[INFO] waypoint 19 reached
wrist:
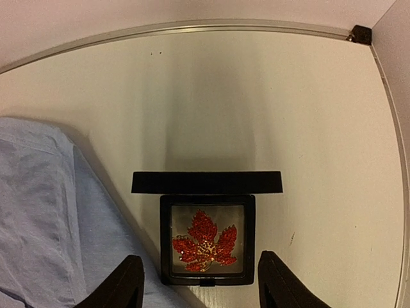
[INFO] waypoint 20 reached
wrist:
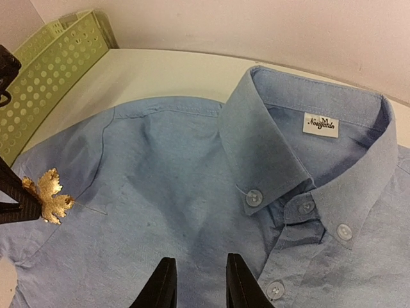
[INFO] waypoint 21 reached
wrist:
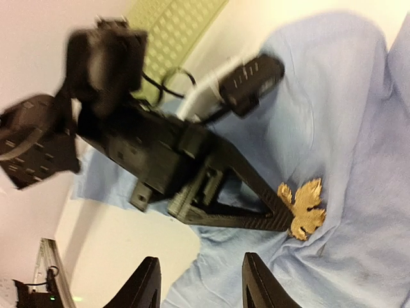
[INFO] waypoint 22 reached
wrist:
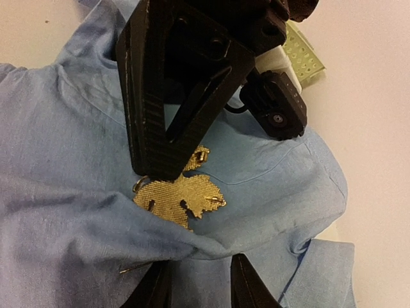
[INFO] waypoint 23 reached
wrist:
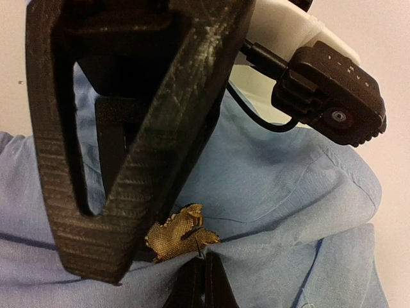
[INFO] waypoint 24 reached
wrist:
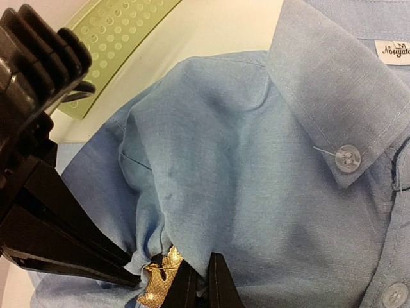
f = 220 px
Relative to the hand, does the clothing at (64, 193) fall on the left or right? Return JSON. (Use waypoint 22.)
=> {"value": "left"}
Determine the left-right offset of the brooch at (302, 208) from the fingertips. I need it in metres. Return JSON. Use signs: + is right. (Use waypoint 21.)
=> {"right_m": 0.08}
